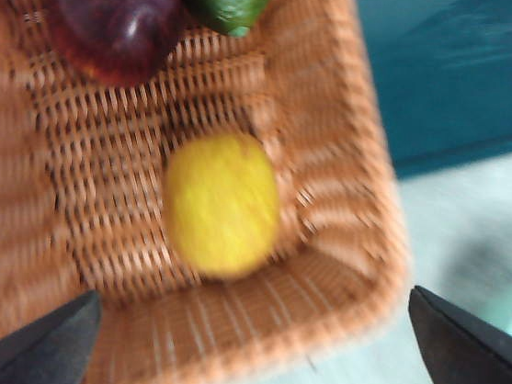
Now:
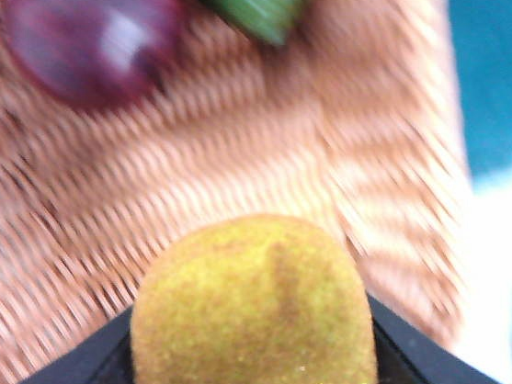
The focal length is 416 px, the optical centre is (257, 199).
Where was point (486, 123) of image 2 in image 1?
[406, 138]
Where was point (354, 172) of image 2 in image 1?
[306, 157]
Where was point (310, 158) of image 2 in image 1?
[271, 151]
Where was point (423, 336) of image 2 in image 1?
on the gripper
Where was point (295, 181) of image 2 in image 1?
hidden
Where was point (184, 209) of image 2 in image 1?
hidden
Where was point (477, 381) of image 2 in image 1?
on the gripper
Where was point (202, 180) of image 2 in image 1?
hidden
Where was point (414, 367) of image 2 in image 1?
on the gripper
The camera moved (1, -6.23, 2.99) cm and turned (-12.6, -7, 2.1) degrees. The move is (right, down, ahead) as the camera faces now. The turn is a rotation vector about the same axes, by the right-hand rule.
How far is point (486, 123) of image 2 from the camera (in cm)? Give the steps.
Same point in image 1: (406, 138)
Lens distortion: small
With the camera's turn undone = (406, 138) rotated by (12.6, 7, -2.1) degrees = (474, 26)
Parallax in y = 26 − 123 = -97 px
Pixels from centre = 26 − 199 = -173 px
Depth = (focal length × move down − pixels from centre × move ahead) / parallax = (416 × (-6.23) − (-173) × 2.99) / (-97) = (-2591.68 − (-517.27)) / (-97) = -2074.41 / (-97) = 21.4 cm
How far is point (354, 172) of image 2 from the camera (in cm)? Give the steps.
Same point in image 1: (306, 157)
Lens distortion: small
With the camera's turn undone = (306, 157) rotated by (12.6, 7, -2.1) degrees = (359, 56)
Parallax in y = 56 − 172 = -116 px
Pixels from centre = 56 − 199 = -143 px
Depth = (focal length × move down − pixels from centre × move ahead) / parallax = (416 × (-6.23) − (-143) × 2.99) / (-116) = (-2591.68 − (-427.57)) / (-116) = -2164.11 / (-116) = 18.7 cm
